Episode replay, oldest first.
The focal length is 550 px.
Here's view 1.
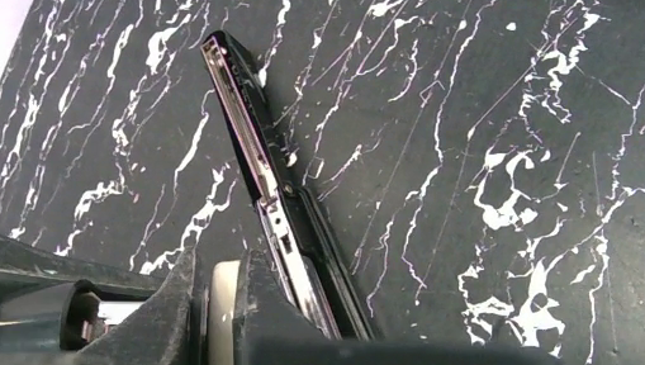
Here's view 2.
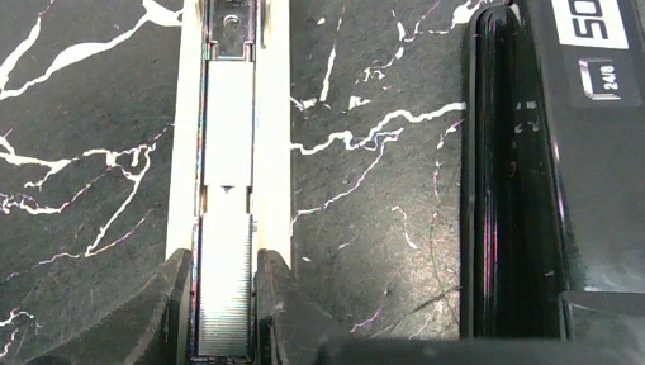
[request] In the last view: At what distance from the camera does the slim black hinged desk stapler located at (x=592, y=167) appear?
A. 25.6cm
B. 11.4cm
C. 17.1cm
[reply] B.
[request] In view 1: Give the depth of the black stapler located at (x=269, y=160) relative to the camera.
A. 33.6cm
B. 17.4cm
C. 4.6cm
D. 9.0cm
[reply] A.
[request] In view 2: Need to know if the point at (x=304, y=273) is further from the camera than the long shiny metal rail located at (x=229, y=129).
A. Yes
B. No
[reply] A.
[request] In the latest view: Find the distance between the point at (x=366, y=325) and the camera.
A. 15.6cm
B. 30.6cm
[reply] A.
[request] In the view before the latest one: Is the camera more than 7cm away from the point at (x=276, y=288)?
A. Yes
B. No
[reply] A.
